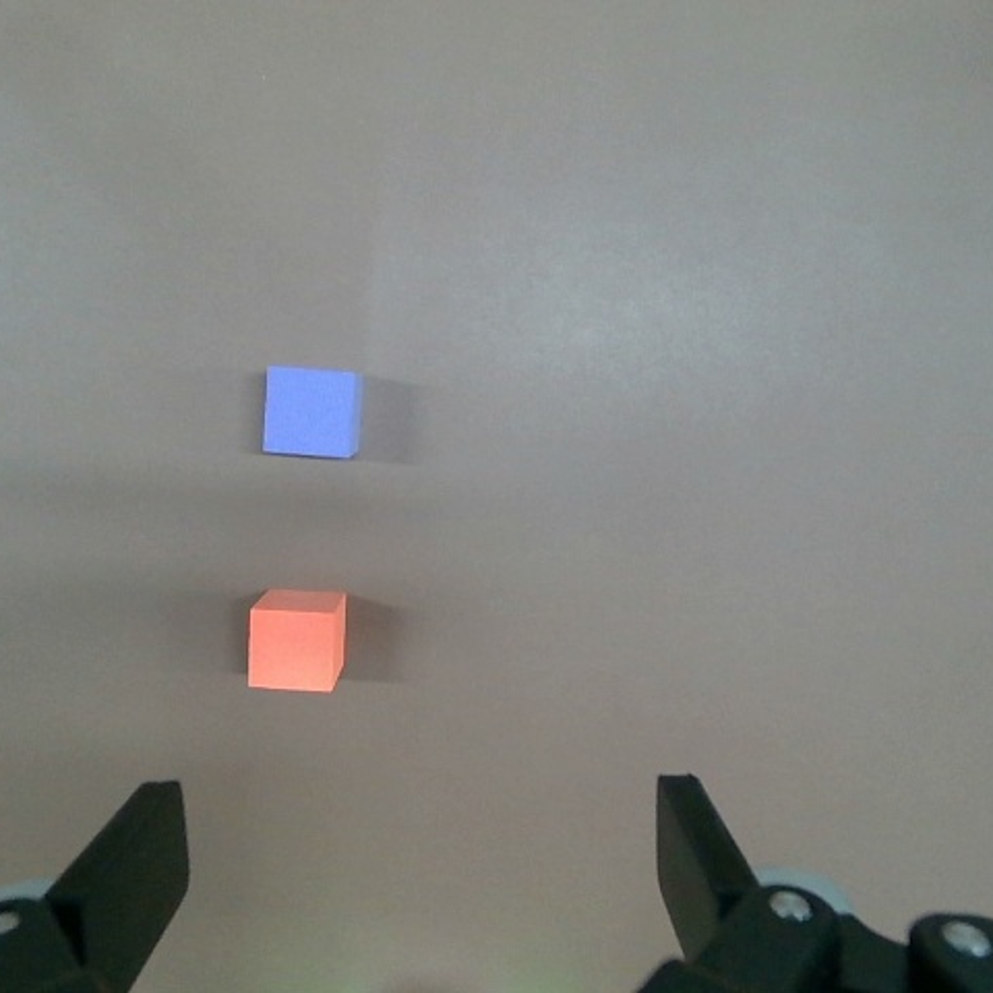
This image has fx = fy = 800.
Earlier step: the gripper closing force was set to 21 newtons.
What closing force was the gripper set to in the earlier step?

The gripper closing force was set to 21 newtons.

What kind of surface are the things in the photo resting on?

They are resting on a plain, smooth grey surface.

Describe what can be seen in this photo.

Two small blocks, one blue and one orange-red, rest on a plain grey surface, with the blue one farther from the gripper. The black fingers of a gripper reach in from the bottom left and bottom right corners.

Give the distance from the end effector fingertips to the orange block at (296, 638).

approx 17.3 in

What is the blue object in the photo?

A small cube-shaped block

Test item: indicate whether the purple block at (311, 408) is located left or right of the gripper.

For the purple block at (311, 408), it's left.

